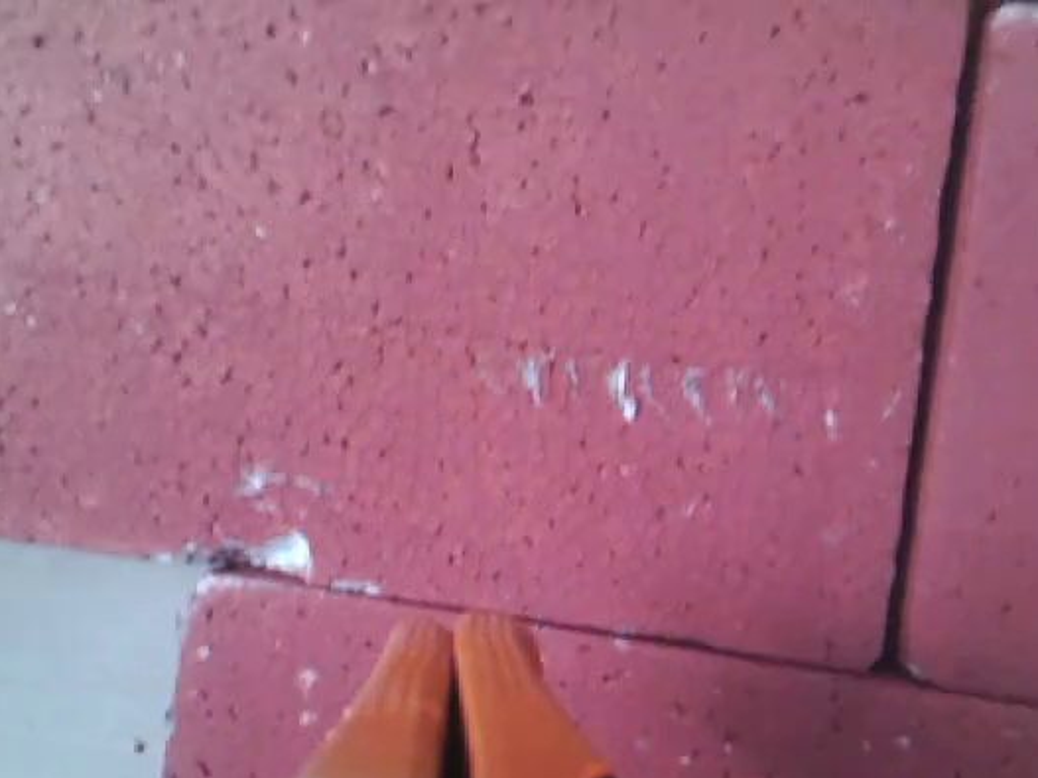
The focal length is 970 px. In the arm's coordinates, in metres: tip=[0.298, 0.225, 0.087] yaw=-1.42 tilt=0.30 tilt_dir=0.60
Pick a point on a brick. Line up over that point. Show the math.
Brick: at (1001, 599)
Spot straight below the gripper: (492, 583)
Error right in the picture ~ 0.085 m
Error up in the picture ~ 0.002 m
Picture right, in the arm's axes = (cos(yaw), sin(yaw)) = (cos(-1.42), sin(-1.42)) = (0.150, -0.989)
Picture up, in the arm's axes = (-sin(yaw), cos(yaw)) = (0.989, 0.150)
Move = error right * picture right + error up * picture up = 0.085 * (0.150, -0.989) + 0.002 * (0.989, 0.150) = (0.015, -0.084) m
Goal = tip + move = (0.298, 0.225) + (0.015, -0.084) = (0.313, 0.141) m
Distance to move = sqrt(0.015**2 + (-0.084)**2) = 0.085 m
Lined up to begin with (within 0.02 m)? 0.085 >= 0.02, so no
